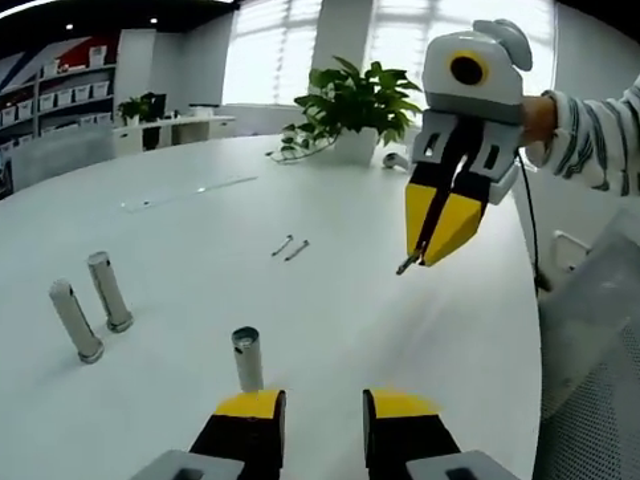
Comparing the single pin at (249, 360) and the spot at (526, 238), the more distant object is the spot at (526, 238).
From the viewpoint of this photo, the potted plant at (354, 96) is 78 cm away.
The camera is separated from the spot at (350, 259) by 33 cm.
Comparing how far the spot at (426, 143) and the spot at (98, 244) are from the camera, the nearer is the spot at (426, 143).
Relative to the camera, the spot at (338, 360) sits at a depth of 19 cm.
As for the spot at (403, 409) and the spot at (320, 417), the farther away is the spot at (320, 417).
The distance separating the single pin at (249, 360) and the potted plant at (354, 96) is roughly 84 cm.
Going straight from the spot at (426, 143) to the spot at (526, 238) covers 249 cm.
